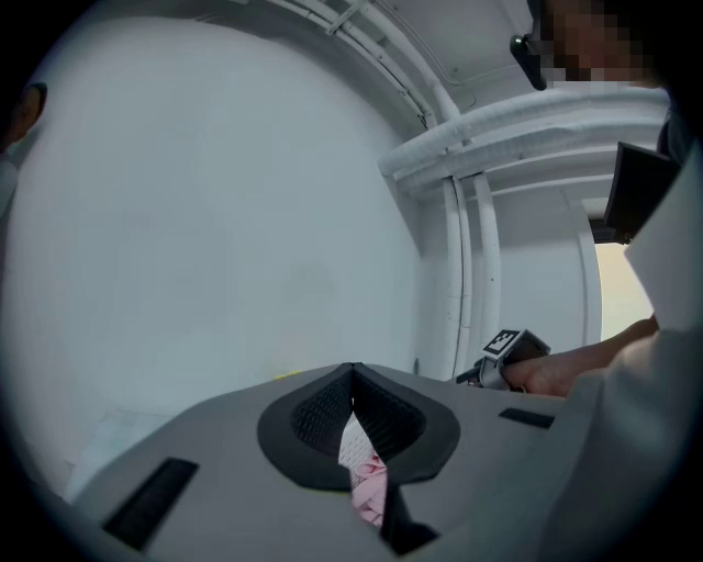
the spot at pixel x=479, y=170 observed depth: 709 mm.
distance from camera to the spot at pixel x=454, y=336: 754 mm.
farther from lens, the spot at pixel x=409, y=311 or the spot at pixel x=450, y=221: The spot at pixel x=409, y=311.
Euclidean the spot at pixel x=426, y=224–the spot at pixel x=409, y=311: 701 mm.
deeper of the spot at pixel x=426, y=224 and the spot at pixel x=298, y=212: The spot at pixel x=426, y=224.
camera depth of the spot at pixel x=219, y=255: 402 mm.
estimated 3D distance, the spot at pixel x=450, y=221 to the spot at pixel x=454, y=336: 652 mm.
